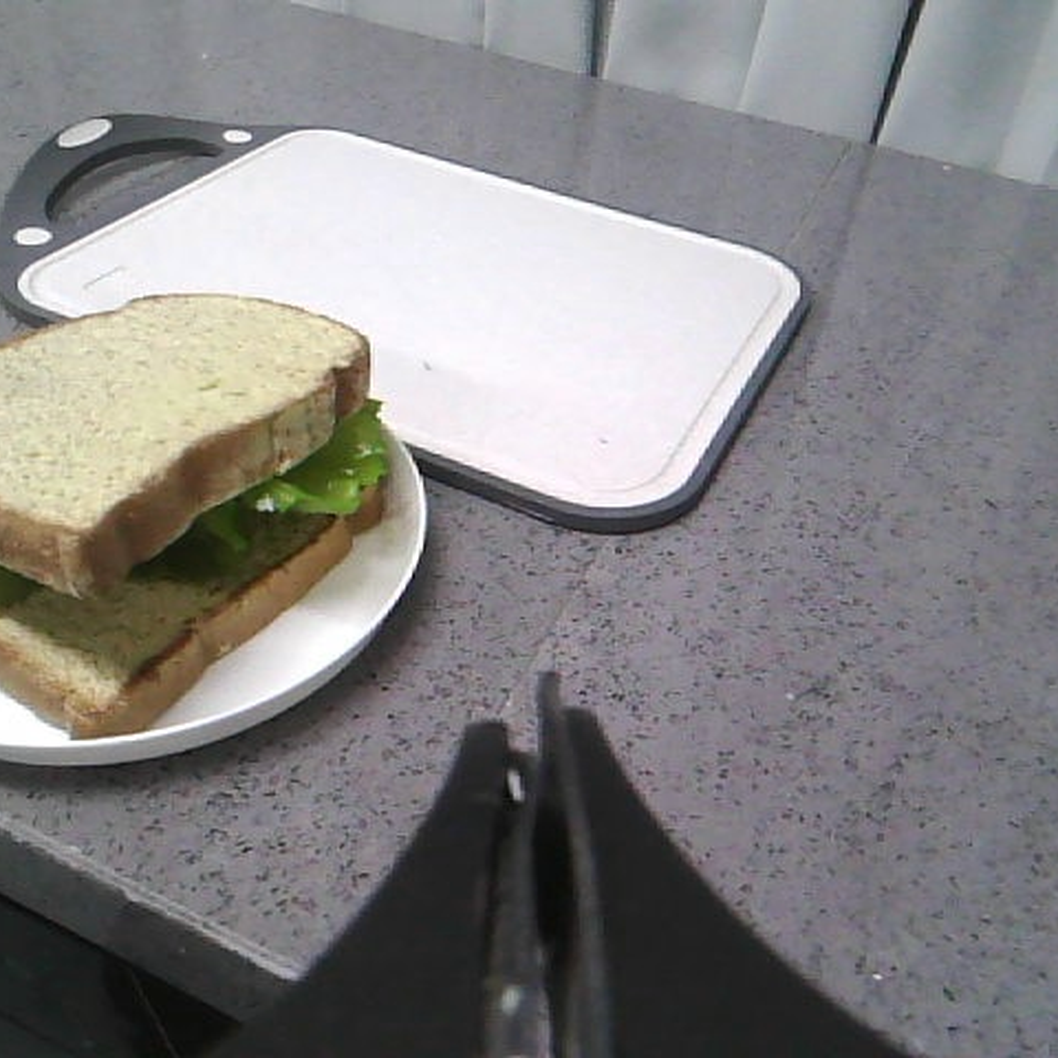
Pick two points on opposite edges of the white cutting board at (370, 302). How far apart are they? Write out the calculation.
Real size ≈ 30.5 cm
Edges: (103, 226), (745, 410)
Apparent size = √((745 − 103)² + (410 − 226)²) = 668 px
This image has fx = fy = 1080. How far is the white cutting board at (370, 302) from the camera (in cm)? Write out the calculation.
Distance = focal length × real size ÷ apparent size = 1080 × 30.5 ÷ 668 = 49.3 cm
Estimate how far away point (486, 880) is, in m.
0.081
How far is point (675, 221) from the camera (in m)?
0.586
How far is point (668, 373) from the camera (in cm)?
45.7
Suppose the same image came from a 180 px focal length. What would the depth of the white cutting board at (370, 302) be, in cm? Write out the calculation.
Distance = focal length × real size ÷ apparent size = 180 × 30.5 ÷ 668 = 8.2 cm
